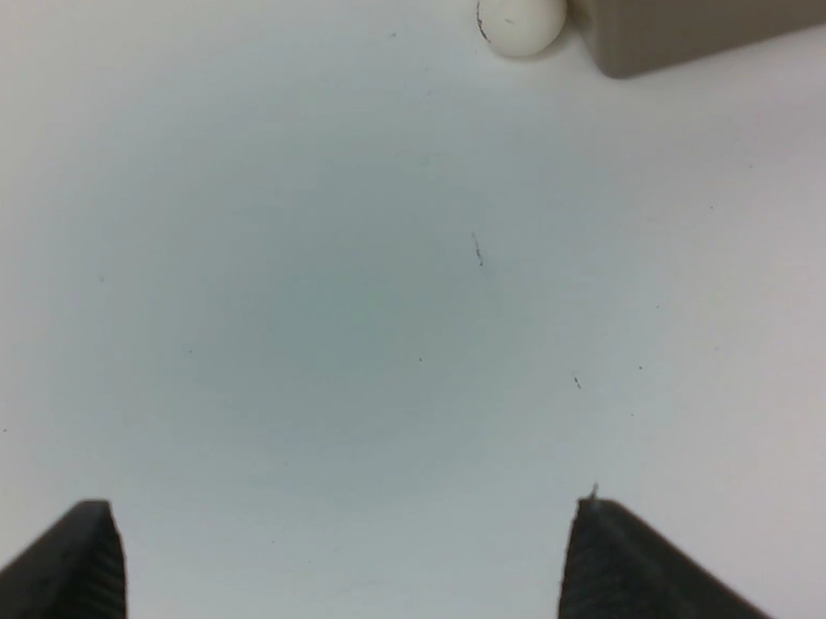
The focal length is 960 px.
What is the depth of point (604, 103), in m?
0.424
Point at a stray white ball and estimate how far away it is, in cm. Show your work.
Location: (522, 5)
Opposite edges: (477, 10), (565, 10)
Size in the image = 565 - 477 = 88 px
Real size: about 3.8 cm
Distance from the camera = focal length * real size / size in the image = 960 * 3.8 / 88 = 41.5 cm
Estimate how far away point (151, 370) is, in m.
0.394
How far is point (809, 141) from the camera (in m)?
0.397
